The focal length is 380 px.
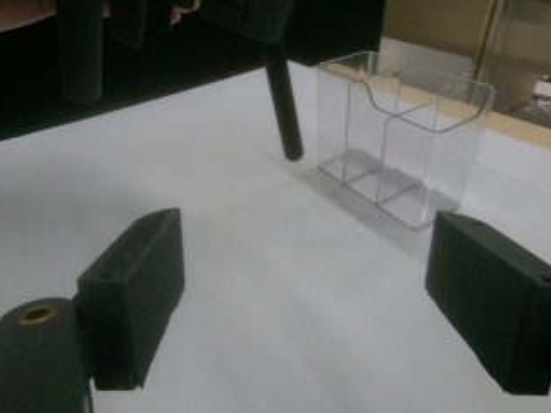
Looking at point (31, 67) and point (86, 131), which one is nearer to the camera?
point (86, 131)

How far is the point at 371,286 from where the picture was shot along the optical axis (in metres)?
0.26

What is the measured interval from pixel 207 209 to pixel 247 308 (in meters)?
0.12

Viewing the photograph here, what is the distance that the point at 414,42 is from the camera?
1798 millimetres

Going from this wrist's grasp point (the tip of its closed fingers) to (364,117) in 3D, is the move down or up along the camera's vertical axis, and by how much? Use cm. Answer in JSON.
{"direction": "up", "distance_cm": 7.5}

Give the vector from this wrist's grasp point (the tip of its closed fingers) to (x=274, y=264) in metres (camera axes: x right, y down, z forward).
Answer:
(-0.008, 0.036, 0.163)

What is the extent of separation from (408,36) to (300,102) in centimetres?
158.9

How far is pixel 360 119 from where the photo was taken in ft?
0.96

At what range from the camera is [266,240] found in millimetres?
297

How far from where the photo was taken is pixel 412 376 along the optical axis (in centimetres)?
20.5

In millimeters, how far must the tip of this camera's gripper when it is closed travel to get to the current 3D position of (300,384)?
129

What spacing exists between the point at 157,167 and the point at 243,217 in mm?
129

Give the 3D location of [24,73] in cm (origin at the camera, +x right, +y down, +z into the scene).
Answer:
(-65.0, -34.6, 95.6)

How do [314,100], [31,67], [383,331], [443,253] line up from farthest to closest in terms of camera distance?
[31,67] > [314,100] > [383,331] > [443,253]

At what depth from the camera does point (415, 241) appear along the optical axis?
0.29 m

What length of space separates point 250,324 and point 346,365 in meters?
0.06

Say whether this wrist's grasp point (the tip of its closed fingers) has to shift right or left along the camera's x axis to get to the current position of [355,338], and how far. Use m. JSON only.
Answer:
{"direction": "right", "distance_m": 0.040}

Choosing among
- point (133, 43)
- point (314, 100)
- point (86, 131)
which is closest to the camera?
point (133, 43)

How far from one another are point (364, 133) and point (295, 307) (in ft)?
0.48

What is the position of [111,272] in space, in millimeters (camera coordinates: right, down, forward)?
(-29, 12, 65)

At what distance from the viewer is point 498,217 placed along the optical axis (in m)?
0.30

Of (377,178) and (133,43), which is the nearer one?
(133,43)

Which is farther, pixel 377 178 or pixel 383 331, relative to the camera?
pixel 377 178

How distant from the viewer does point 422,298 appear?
0.805 ft

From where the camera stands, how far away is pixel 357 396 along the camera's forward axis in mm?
197

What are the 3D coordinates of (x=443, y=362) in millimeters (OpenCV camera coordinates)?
(94, 88, 211)

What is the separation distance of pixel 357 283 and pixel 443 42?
5.830ft
